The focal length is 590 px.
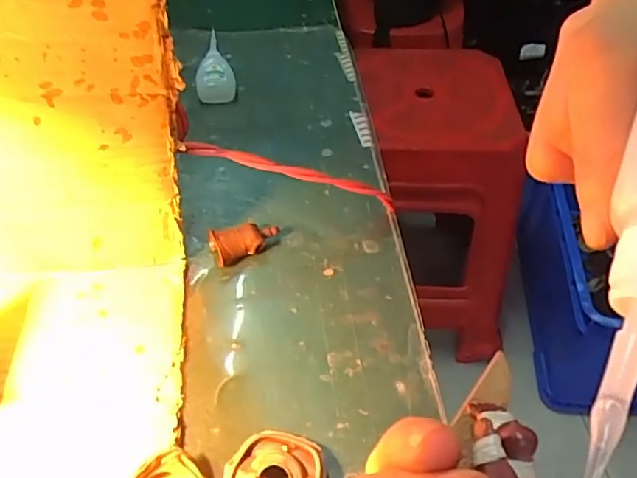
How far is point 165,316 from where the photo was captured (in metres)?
0.374

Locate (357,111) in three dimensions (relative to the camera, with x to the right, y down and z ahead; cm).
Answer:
(3.5, -11.6, 53.7)

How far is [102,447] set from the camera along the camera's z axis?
31.1 centimetres

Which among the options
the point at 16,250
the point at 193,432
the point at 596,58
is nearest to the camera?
the point at 596,58

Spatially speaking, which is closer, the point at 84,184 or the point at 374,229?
the point at 84,184

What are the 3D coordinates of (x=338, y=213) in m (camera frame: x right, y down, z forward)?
(0.015, -0.020, 0.450)

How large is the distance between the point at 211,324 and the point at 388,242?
0.463 feet

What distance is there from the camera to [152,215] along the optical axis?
373 millimetres

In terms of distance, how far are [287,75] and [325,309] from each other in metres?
0.278

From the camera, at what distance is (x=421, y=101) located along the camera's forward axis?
0.919 metres

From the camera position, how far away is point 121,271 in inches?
15.49

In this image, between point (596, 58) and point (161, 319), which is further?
point (161, 319)

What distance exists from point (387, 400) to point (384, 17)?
1.081m

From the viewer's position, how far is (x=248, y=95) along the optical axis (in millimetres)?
542

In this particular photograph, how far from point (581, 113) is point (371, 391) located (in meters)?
0.247

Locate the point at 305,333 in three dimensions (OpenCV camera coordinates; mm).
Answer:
(-8, 60, 374)

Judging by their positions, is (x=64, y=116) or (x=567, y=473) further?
(x=567, y=473)

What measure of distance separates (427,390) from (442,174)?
1.820ft

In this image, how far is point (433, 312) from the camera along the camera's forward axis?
105.6 cm

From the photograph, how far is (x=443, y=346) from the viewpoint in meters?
1.185

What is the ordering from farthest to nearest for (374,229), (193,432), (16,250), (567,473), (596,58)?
(567,473) > (374,229) > (16,250) > (193,432) > (596,58)

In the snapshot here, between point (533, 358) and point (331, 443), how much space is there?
0.916m

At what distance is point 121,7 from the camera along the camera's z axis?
254 mm
